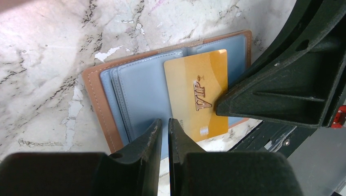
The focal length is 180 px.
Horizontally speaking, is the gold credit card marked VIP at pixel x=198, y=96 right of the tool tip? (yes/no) Yes
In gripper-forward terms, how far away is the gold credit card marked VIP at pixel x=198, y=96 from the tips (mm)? About 22 mm
